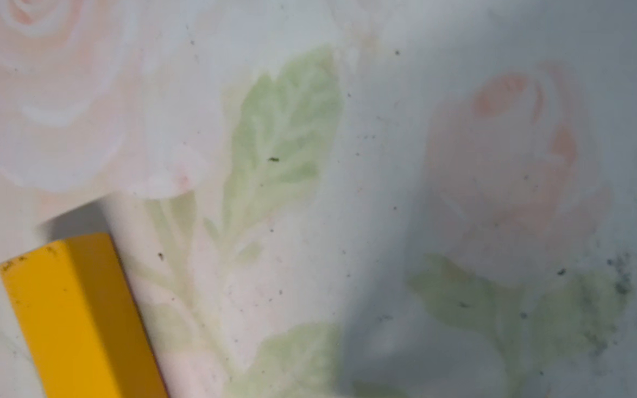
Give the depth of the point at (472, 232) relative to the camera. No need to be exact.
3 in
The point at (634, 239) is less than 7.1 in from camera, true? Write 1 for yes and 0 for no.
1
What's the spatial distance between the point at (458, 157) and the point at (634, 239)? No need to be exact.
2 in
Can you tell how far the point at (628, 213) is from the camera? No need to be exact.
3 in
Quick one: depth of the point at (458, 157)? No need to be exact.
3 in
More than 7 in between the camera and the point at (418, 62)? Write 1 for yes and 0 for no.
0
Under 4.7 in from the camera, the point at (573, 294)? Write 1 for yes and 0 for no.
1
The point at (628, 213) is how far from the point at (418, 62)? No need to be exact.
2 in
